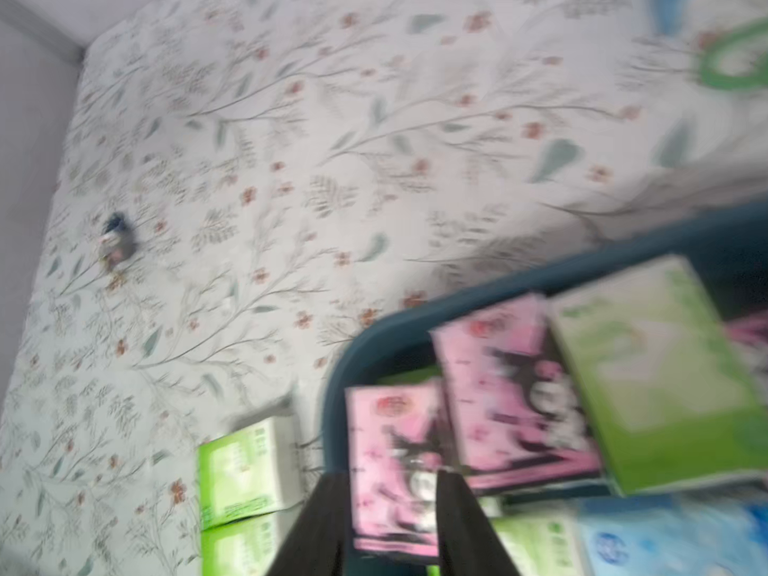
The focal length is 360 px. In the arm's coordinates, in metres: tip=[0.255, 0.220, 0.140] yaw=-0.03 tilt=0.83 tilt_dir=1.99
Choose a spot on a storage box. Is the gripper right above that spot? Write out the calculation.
Storage box: pixel (381, 334)
Spot straight below the gripper: (458, 457)
Error right in the image ~ -0.038 m
Error up in the image ~ 0.052 m
Image right, in the arm's axes = (cos(yaw), sin(yaw)) = (cos(-0.03), sin(-0.03)) = (1.000, -0.030)
Image up, in the arm's axes = (-sin(yaw), cos(yaw)) = (0.030, 1.000)
Move = error right * image right + error up * image up = -0.038 * (1.000, -0.030) + 0.052 * (0.030, 1.000) = (-0.036, 0.053) m
Goal = tip + move = (0.255, 0.220) + (-0.036, 0.053) = (0.219, 0.273) m
Length of the move = sqrt((-0.036)**2 + 0.053**2) = 0.064 m
Lined up (within 0.02 m)? 0.064 >= 0.02, so no
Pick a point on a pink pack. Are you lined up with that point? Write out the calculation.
Pink pack: pixel (397, 449)
Spot straight below the gripper: (458, 457)
Error right in the image ~ -0.028 m
Error up in the image ~ 0.002 m
Image right, in the arm's axes = (cos(yaw), sin(yaw)) = (cos(-0.03), sin(-0.03)) = (1.000, -0.030)
Image up, in the arm's axes = (-sin(yaw), cos(yaw)) = (0.030, 1.000)
Move = error right * image right + error up * image up = -0.028 * (1.000, -0.030) + 0.002 * (0.030, 1.000) = (-0.028, 0.003) m
Goal = tip + move = (0.255, 0.220) + (-0.028, 0.003) = (0.227, 0.223) m
Length of the move = sqrt((-0.028)**2 + 0.003**2) = 0.028 m
Lined up (within 0.02 m)? 0.028 >= 0.02, so no
